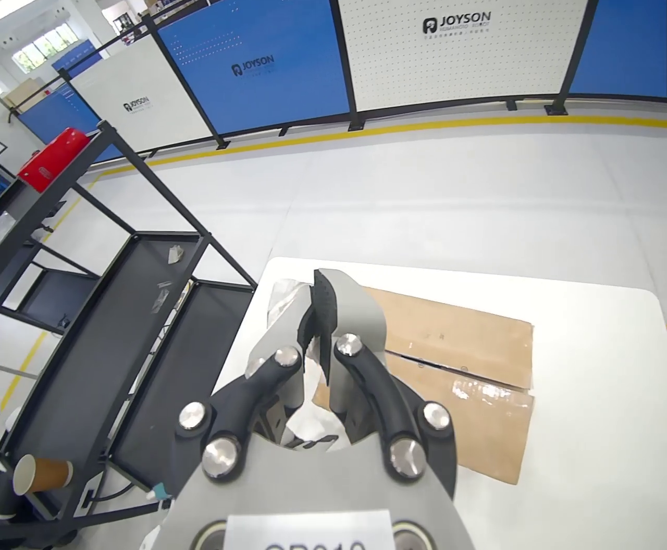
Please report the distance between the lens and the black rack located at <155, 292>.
approximately 0.71 m
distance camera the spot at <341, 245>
approximately 1.58 m
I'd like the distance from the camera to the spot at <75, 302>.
approximately 1.28 m
